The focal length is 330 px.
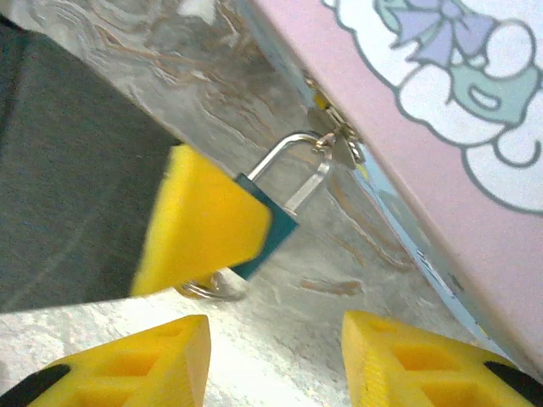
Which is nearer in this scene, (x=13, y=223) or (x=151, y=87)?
(x=13, y=223)

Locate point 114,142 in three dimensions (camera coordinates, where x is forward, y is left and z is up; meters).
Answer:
(0.069, 0.033, 0.013)

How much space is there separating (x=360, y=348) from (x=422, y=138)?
49 millimetres

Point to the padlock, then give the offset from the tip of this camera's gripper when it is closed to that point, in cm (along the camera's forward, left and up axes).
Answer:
[273, 231], offset (0.8, 0.1, 2.7)

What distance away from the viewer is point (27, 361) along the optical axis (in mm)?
161

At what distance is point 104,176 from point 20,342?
0.494 ft

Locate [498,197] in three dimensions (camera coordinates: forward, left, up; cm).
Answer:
(5.7, -3.9, 0.1)

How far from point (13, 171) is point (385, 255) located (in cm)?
11.9

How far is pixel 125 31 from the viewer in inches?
6.80

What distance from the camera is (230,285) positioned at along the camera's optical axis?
14.3cm

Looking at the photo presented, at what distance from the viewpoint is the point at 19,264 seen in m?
0.068

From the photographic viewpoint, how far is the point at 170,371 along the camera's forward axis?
0.206ft

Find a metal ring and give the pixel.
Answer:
[214,292]

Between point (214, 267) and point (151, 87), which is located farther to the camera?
point (151, 87)

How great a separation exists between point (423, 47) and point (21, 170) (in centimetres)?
8.3

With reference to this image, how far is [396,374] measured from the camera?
60mm

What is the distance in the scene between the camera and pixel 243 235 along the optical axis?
90 mm

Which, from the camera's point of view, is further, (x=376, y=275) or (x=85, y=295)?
(x=376, y=275)

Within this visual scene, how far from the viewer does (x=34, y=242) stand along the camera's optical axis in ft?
0.222
